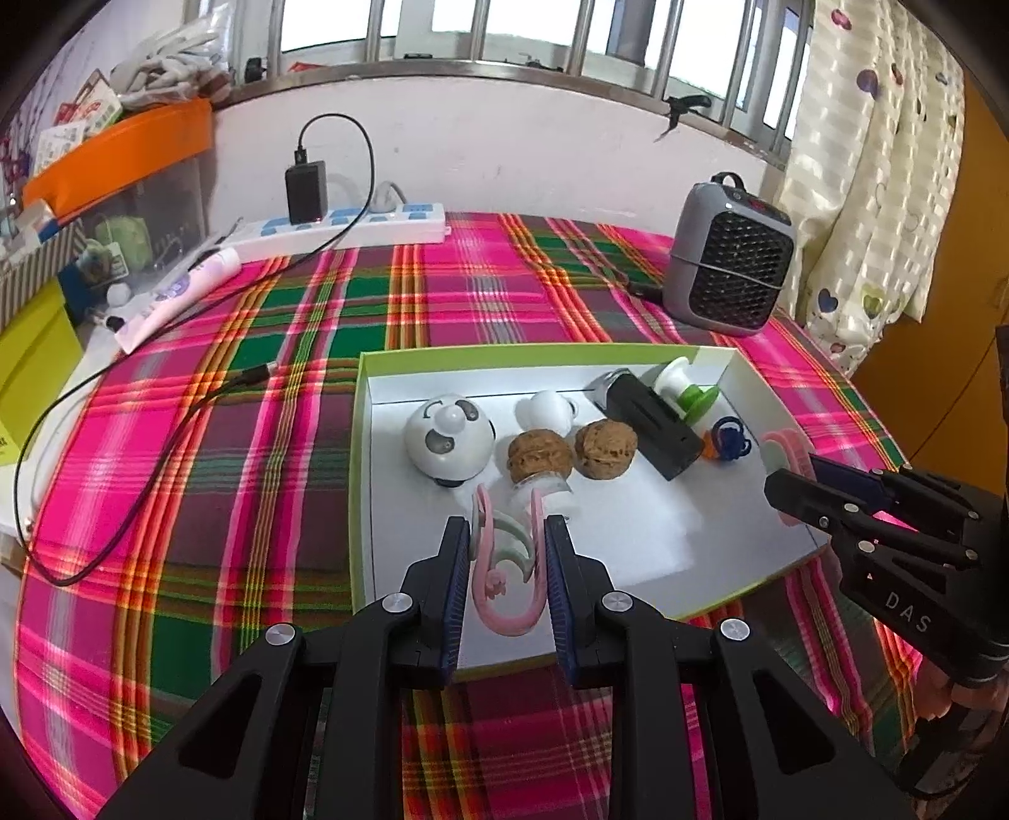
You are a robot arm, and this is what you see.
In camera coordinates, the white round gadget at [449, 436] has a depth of 17.0 cm.
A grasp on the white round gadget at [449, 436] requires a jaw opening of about 4.0 cm.
